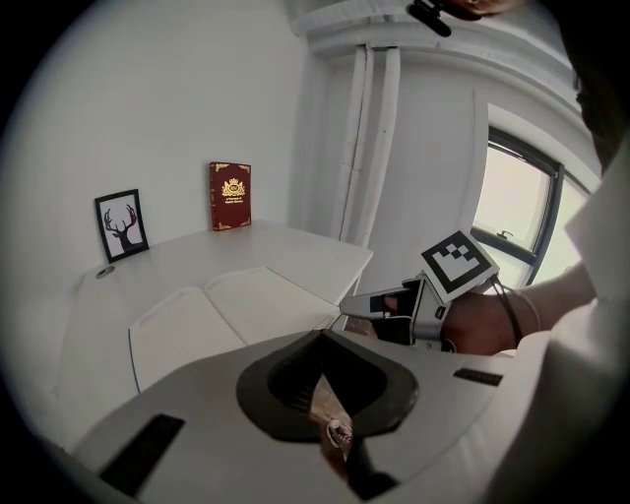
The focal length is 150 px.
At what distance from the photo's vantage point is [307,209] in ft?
3.56

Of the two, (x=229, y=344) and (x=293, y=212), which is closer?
(x=229, y=344)

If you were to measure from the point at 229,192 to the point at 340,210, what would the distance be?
606mm

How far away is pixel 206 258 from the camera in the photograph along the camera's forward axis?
13.59 inches

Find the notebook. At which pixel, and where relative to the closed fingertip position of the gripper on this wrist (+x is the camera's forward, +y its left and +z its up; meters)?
[226, 310], offset (0.101, 0.153, -0.037)

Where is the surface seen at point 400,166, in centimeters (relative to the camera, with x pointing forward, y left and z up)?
(72.3, -48.4, 51.1)

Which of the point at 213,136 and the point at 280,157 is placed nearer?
the point at 213,136

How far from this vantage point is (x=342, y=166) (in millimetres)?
780

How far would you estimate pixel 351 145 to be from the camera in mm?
711

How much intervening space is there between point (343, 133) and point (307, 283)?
1062mm

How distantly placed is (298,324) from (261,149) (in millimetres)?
772

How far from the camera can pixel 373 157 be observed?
685mm

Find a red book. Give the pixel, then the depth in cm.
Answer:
[230, 197], 54.0 cm

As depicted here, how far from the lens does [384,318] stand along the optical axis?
160 millimetres

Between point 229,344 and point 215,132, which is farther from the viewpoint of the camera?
point 215,132

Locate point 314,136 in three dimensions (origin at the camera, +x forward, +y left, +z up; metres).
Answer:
(0.867, 0.015, 0.818)

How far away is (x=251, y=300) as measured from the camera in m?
0.24

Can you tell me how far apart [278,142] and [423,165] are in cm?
81.4

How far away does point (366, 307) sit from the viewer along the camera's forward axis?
179mm
